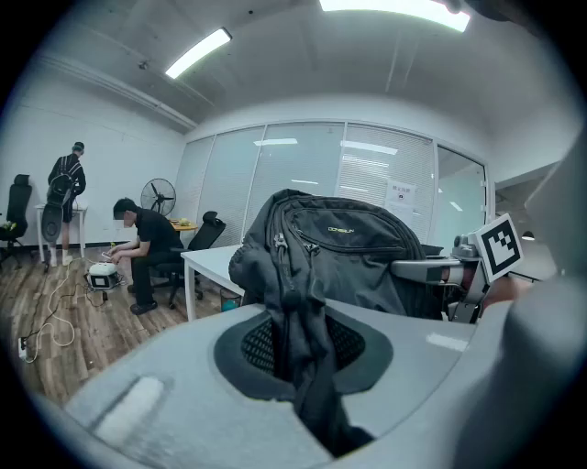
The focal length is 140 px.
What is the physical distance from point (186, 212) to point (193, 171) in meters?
0.783

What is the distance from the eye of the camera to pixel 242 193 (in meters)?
1.774

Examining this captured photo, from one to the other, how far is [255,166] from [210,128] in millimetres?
1519

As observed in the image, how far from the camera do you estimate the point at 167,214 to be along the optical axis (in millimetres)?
2095

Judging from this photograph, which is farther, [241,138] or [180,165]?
[180,165]

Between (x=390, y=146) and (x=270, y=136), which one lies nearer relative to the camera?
(x=390, y=146)

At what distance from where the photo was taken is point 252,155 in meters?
1.727

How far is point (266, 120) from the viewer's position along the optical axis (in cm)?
164.3

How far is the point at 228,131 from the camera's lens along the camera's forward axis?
1.850 m

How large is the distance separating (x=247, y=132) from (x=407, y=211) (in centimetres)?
235.1

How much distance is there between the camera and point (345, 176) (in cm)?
138.1

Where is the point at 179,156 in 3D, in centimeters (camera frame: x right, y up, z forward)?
(-248.2, 164.2, 223.3)

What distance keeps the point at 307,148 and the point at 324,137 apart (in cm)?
24.0

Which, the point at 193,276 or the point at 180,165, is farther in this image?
the point at 180,165

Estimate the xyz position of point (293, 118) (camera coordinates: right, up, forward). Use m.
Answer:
(-0.014, 1.504, 1.523)

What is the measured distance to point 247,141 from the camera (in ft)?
5.765

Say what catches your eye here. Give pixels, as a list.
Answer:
- black fabric backpack (341,251)

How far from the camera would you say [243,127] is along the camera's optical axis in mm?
1755
